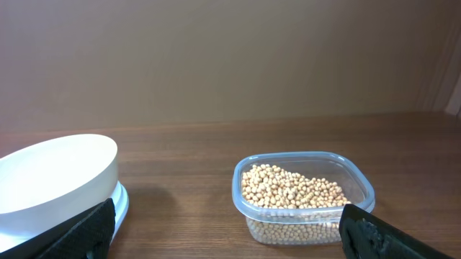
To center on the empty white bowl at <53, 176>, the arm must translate left.
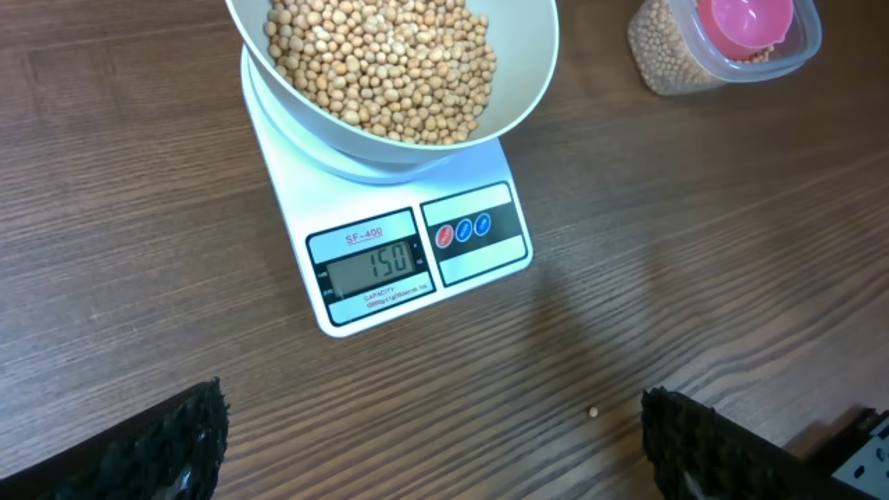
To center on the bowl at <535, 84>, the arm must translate right.
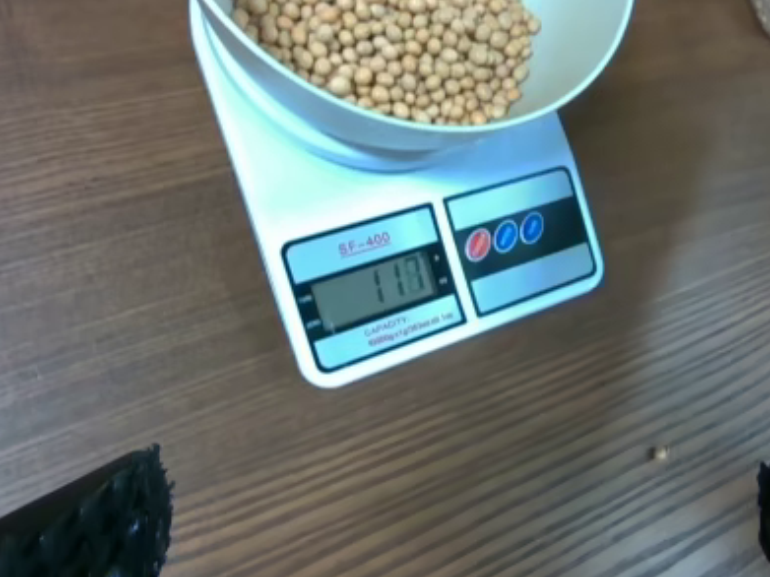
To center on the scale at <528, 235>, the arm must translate right.
